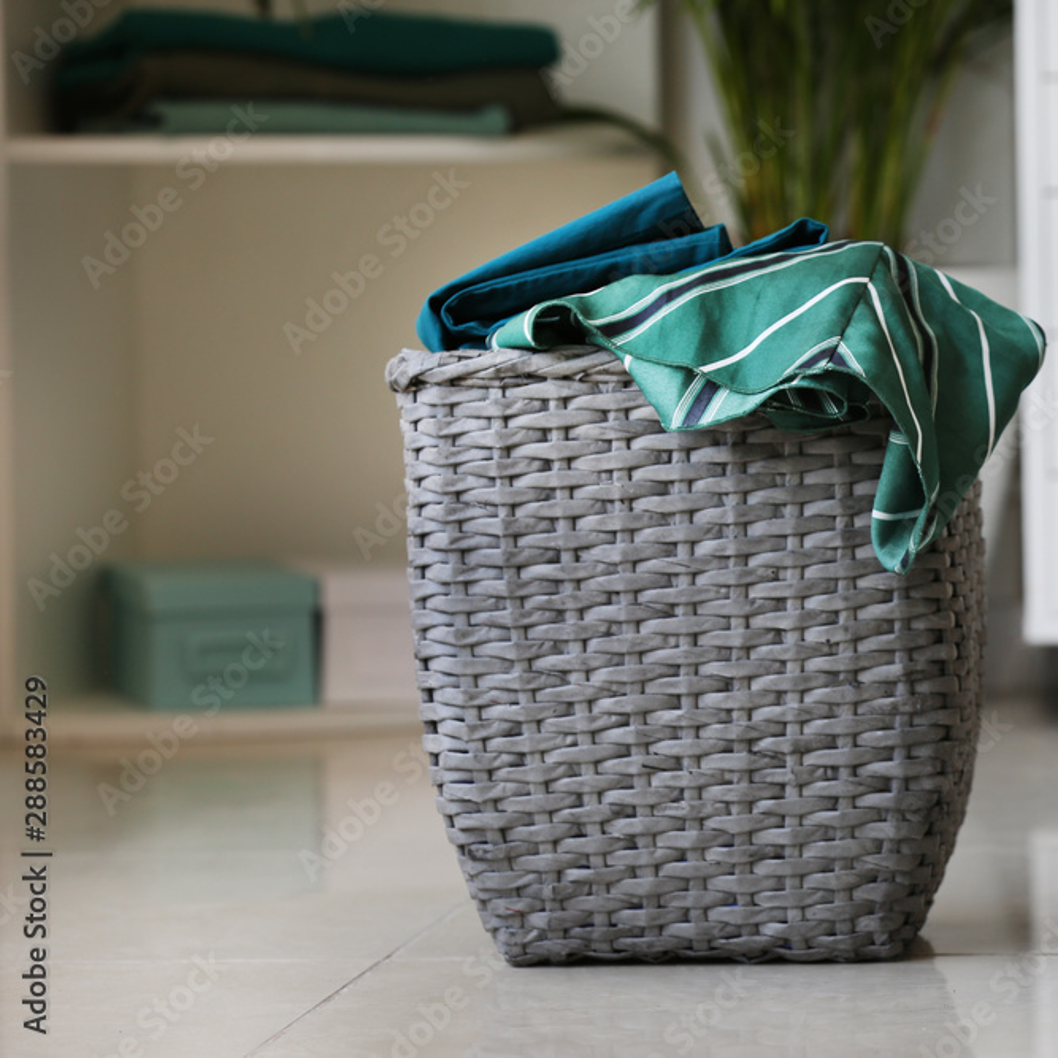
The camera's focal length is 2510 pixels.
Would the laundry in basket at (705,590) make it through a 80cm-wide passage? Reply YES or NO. YES.
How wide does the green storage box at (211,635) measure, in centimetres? 23.7cm.
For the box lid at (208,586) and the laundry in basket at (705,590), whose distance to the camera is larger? The box lid.
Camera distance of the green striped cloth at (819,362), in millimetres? 1730mm.
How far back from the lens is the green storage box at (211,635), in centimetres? 289.1cm.
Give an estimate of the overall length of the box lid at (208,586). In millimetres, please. 244mm.
